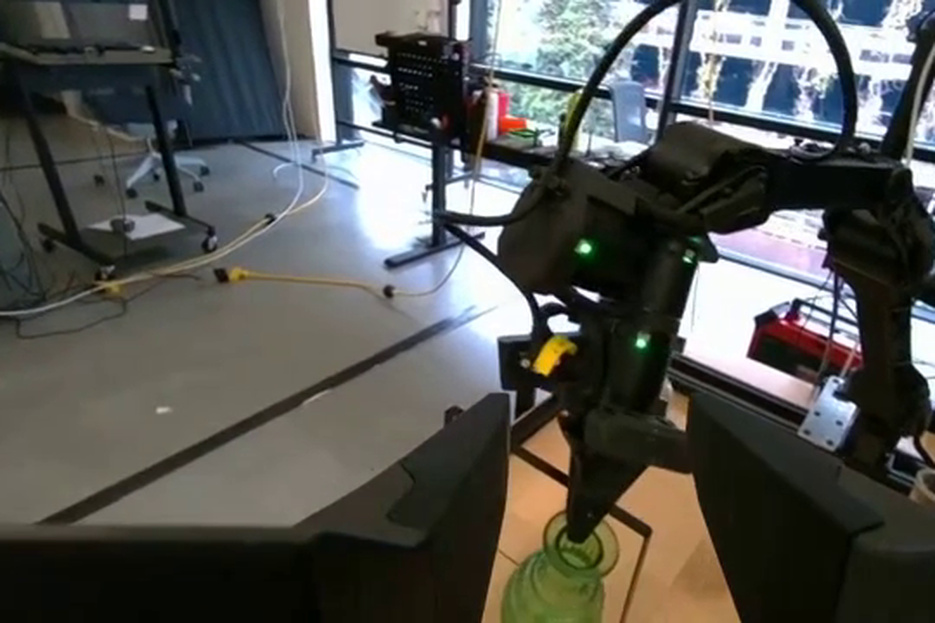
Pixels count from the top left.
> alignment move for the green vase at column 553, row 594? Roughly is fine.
5 mm to the left and 248 mm down.
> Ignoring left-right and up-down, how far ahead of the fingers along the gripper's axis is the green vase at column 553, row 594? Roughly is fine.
192 mm.
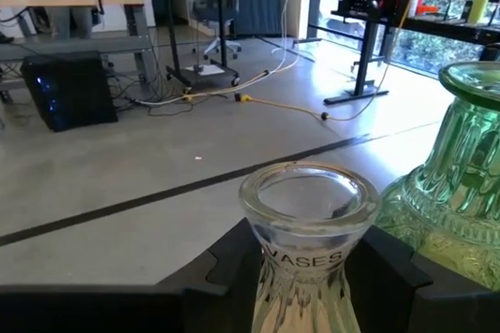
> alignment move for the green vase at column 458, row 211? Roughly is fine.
57 mm to the right and 5 mm up.
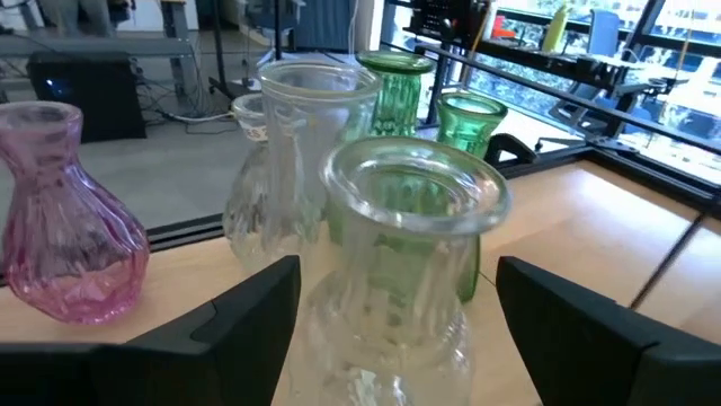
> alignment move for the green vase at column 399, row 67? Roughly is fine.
10 mm to the right and 59 mm up.
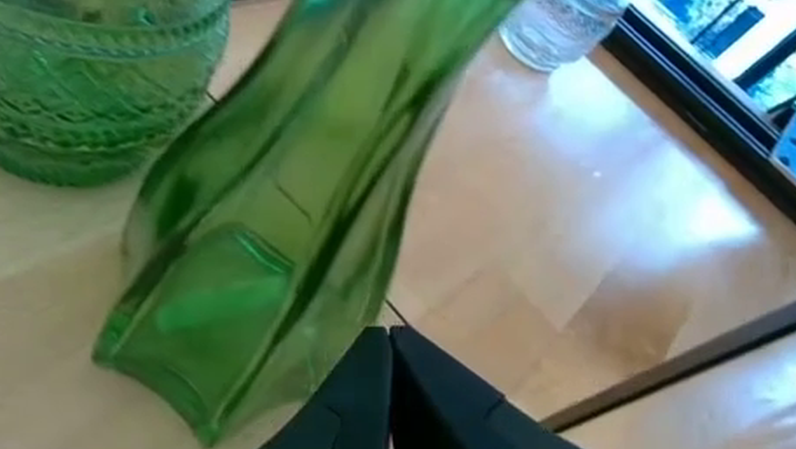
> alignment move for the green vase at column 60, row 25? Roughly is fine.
63 mm to the left and 59 mm up.
